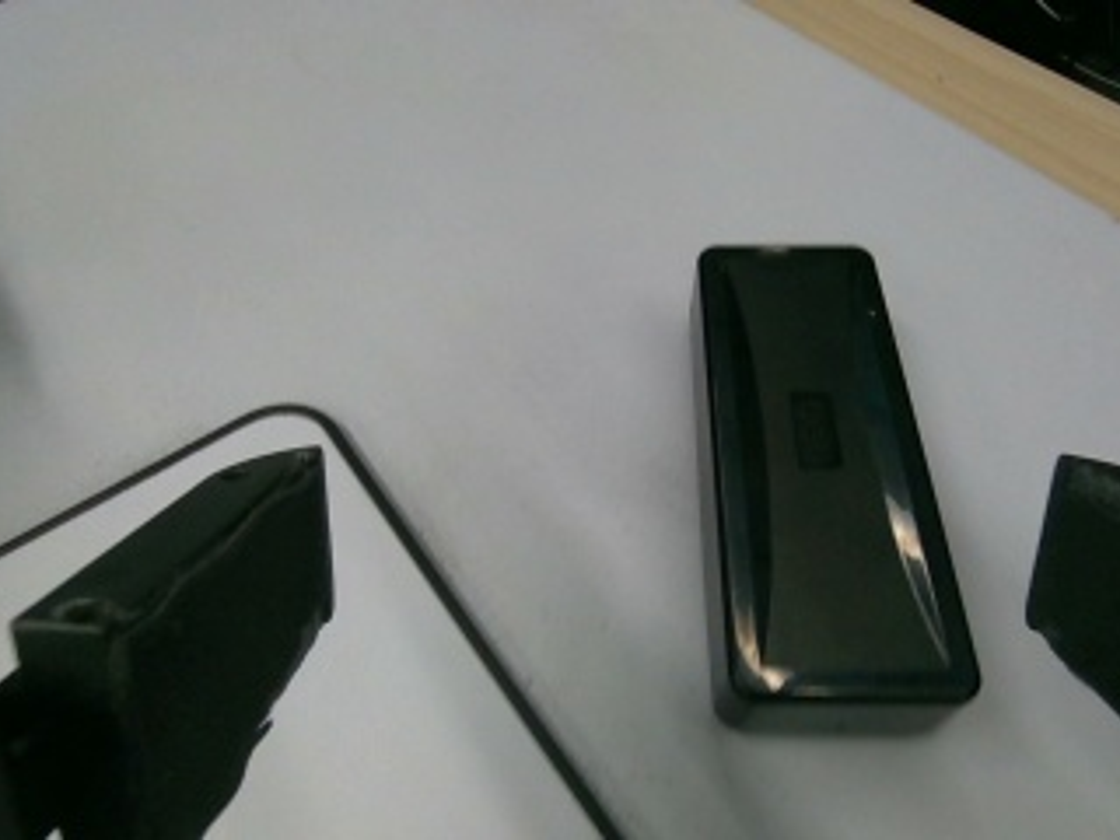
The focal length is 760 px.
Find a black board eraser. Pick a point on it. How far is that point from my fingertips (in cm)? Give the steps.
Where the fingertips would meet: at (660, 464), depth ≈ 11.2 cm
Black board eraser: at (841, 642), depth ≈ 14.9 cm
Ahead = object depth - fingertip depth = 14.9 - 11.2 = 3.7 cm
Right of the fingertips ≈ 3.9 cm
Down from the fingertips ≈ 3.7 cm
Distance = √(ahead² + right² + down²) = √(3.7² + 3.9² + 3.7²) = 6.5 cm
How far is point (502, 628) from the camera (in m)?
0.181
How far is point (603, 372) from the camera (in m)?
0.224
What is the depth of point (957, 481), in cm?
19.9
